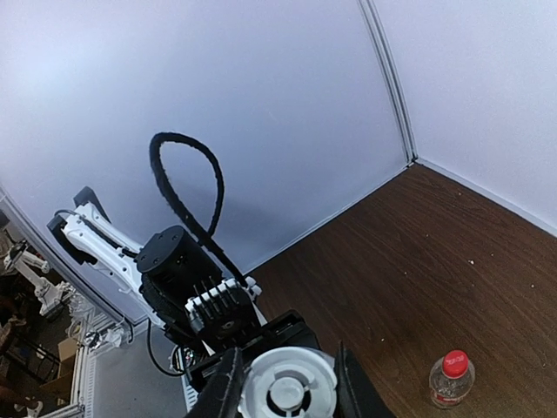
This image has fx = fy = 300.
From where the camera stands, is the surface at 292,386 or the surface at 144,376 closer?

The surface at 292,386

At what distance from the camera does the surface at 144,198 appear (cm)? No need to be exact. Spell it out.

Sixty-four centimetres

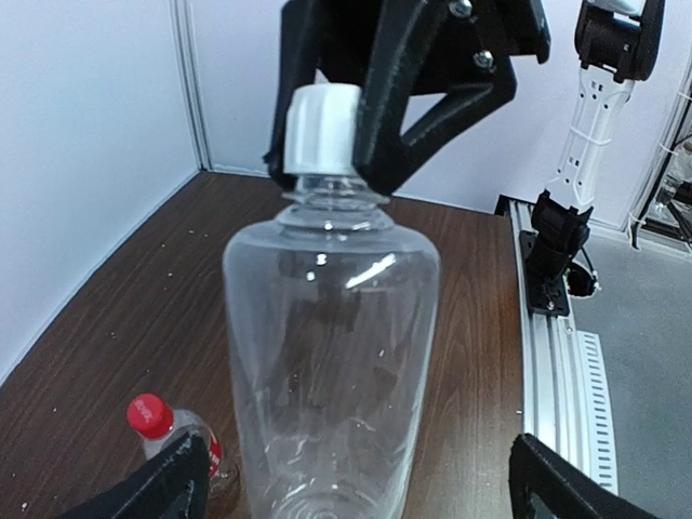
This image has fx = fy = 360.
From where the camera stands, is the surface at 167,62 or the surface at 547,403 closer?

The surface at 547,403

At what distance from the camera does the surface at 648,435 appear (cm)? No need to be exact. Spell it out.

Thirty-three centimetres

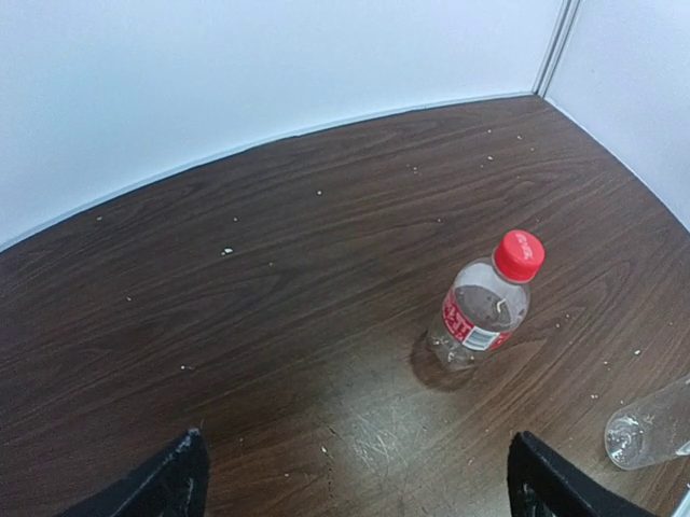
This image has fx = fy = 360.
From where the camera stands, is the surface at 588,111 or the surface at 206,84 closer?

The surface at 206,84

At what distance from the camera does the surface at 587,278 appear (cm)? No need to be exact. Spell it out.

Forty centimetres

